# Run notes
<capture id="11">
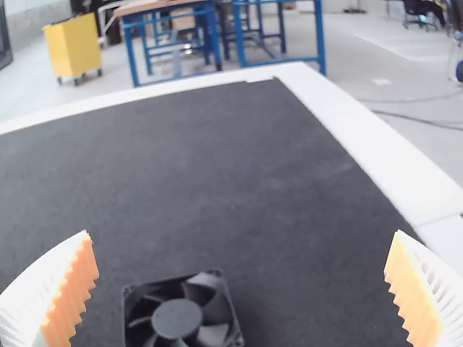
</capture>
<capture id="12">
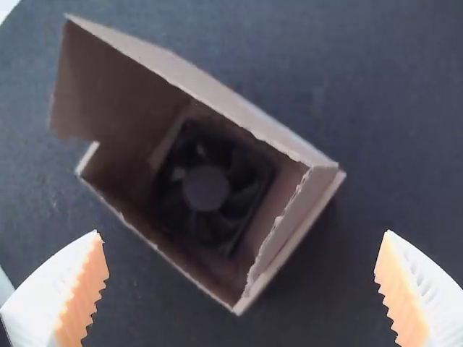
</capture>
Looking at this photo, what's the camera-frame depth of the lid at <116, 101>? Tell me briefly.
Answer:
0.29 meters or so.
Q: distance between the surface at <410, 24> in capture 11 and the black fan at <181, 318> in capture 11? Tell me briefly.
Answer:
Around 6.14 meters, point to point.
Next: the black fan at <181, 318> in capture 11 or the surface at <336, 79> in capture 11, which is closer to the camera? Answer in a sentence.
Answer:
The black fan at <181, 318> in capture 11 is the nearer one.
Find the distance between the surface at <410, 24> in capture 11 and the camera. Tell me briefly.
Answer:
Close to 5.16 meters.
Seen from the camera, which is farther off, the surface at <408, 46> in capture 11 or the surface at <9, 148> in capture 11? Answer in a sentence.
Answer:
The farther one is the surface at <408, 46> in capture 11.
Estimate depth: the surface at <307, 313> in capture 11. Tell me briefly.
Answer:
Roughly 0.32 meters.
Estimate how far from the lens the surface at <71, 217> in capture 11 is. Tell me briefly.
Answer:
Roughly 0.50 meters from the viewpoint.
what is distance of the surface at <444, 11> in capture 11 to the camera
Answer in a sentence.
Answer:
The surface at <444, 11> in capture 11 sits about 4.31 meters away.
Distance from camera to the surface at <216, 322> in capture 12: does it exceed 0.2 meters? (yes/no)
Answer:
yes
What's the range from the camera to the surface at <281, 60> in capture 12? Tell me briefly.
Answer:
Depth: 0.39 meters.
